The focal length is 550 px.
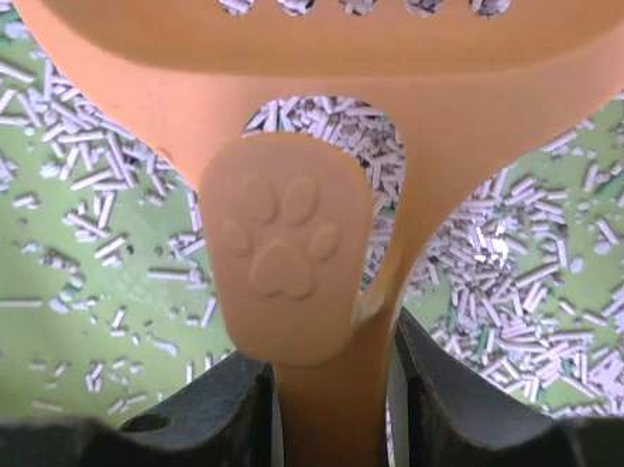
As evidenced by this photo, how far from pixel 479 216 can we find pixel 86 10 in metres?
0.100

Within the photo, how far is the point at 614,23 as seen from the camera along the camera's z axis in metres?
0.080

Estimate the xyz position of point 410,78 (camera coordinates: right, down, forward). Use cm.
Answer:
(1.6, -2.4, 8.7)

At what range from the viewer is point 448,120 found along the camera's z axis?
0.289 feet

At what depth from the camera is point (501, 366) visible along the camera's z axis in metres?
0.165

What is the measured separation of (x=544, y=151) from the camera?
13.1 centimetres

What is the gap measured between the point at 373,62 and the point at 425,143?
0.055 ft

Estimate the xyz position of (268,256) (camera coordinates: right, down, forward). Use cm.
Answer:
(-0.6, 0.3, 8.1)

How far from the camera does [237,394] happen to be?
8.8 cm

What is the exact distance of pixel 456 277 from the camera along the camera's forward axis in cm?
15.3

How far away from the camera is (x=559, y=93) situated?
0.274 ft

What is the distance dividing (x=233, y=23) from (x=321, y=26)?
0.63 inches

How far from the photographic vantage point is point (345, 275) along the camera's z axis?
8.3cm

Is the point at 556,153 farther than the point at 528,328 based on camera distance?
No

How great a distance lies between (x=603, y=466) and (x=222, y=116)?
77mm

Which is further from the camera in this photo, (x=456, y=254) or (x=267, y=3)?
(x=456, y=254)

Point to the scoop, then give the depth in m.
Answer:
(350, 64), 0.094 m

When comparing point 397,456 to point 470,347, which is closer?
point 397,456
